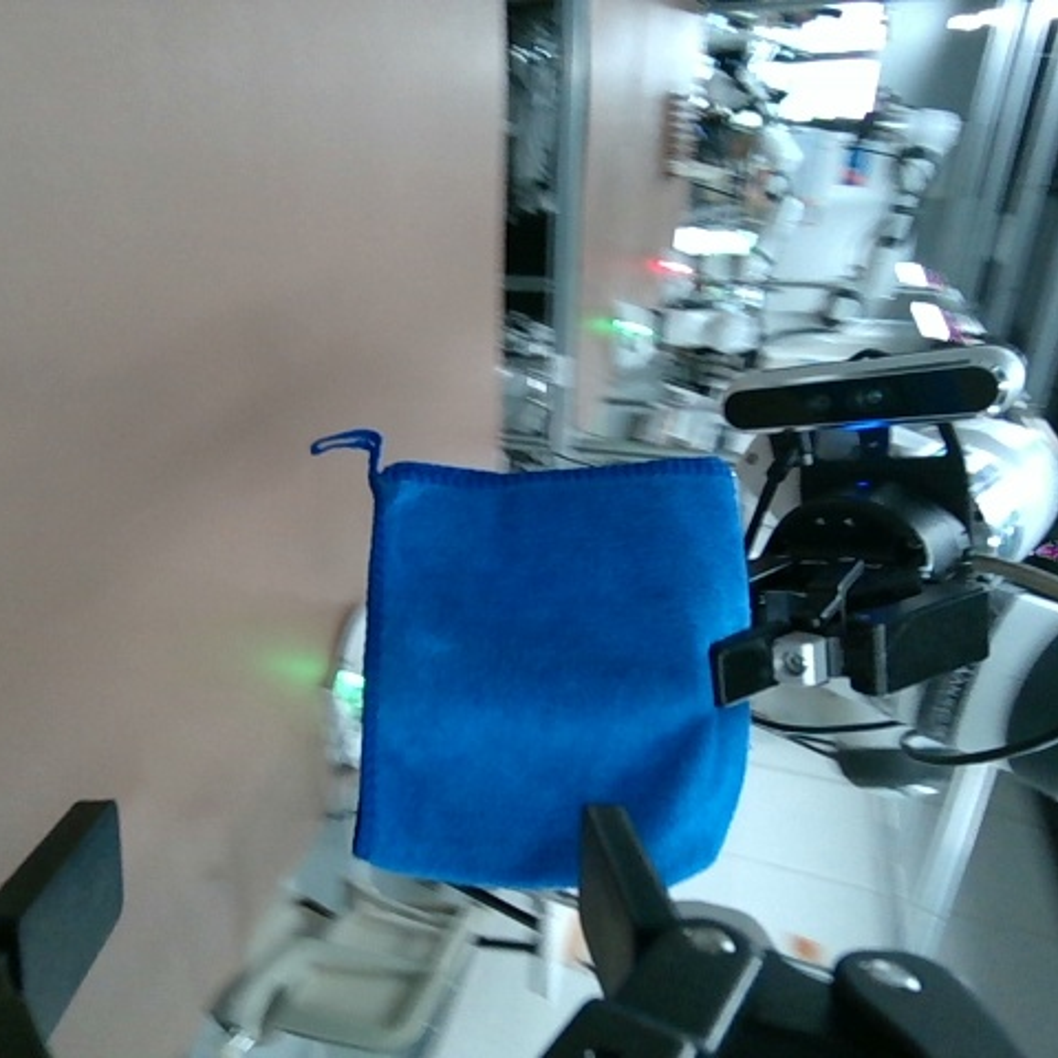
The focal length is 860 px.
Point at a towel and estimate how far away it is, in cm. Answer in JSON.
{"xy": [552, 607], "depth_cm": 27.9}
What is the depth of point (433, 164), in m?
1.213
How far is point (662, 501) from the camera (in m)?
0.286
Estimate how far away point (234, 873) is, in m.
0.956
